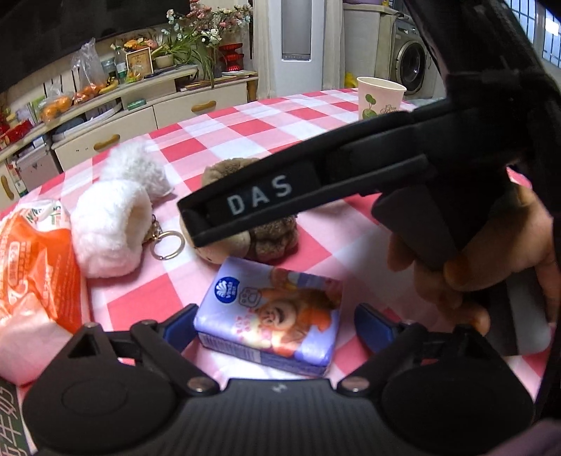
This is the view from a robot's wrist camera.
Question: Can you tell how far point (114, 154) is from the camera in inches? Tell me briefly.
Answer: From the lens, point (114, 154) is about 7.7 inches away.

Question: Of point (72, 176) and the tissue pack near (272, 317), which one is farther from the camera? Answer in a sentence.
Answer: Of the tissue pack near (272, 317) and point (72, 176), the more remote from the camera is point (72, 176).

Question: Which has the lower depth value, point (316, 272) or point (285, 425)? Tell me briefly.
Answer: Depth-wise, of point (316, 272) and point (285, 425), the nearer is point (285, 425).

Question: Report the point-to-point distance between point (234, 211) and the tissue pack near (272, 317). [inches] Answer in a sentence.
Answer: The estimated distance from the tissue pack near (272, 317) to point (234, 211) is 2.6 inches.

